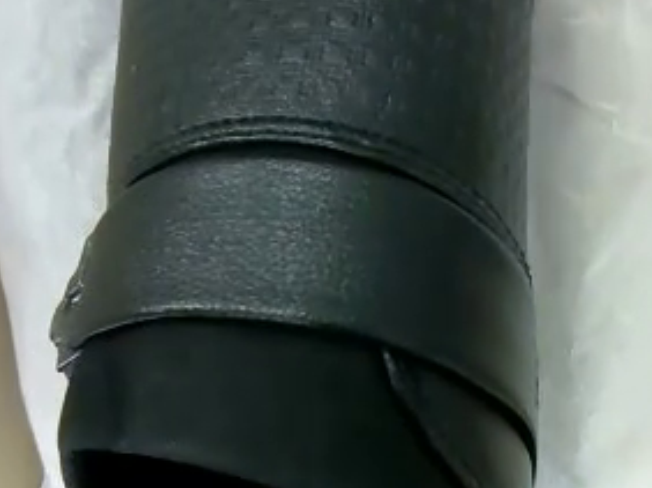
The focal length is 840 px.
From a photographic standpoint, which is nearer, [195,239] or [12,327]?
[195,239]

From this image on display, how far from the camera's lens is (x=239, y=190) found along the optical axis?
0.099 meters

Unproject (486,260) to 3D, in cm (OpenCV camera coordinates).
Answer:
(2.1, 0.2, 10.8)

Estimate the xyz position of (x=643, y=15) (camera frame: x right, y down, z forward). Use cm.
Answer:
(6.7, -5.1, 16.7)

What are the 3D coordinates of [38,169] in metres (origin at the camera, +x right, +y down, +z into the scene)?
(-0.091, -0.024, 0.254)

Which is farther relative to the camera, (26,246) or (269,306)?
(26,246)

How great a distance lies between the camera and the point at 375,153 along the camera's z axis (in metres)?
0.104

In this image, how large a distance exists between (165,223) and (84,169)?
0.159 m

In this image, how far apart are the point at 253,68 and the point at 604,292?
4.36 inches

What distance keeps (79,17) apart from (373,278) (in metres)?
0.177

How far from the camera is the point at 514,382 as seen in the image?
106 mm

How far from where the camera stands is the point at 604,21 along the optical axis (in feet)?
0.547

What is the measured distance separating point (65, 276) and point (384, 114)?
179mm

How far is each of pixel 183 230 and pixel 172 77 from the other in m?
0.025

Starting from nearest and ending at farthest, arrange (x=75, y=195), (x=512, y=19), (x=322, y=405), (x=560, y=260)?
(x=322, y=405) < (x=512, y=19) < (x=560, y=260) < (x=75, y=195)

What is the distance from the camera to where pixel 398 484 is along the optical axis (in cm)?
9.0

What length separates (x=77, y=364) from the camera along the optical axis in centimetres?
10.1

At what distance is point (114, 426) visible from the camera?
0.300 feet

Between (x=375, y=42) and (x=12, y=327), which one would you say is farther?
(x=12, y=327)

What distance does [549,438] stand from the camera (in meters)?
0.196

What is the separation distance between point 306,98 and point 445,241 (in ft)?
0.082

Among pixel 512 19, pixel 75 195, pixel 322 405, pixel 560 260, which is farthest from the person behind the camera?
pixel 75 195

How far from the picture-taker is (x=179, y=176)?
0.103 meters
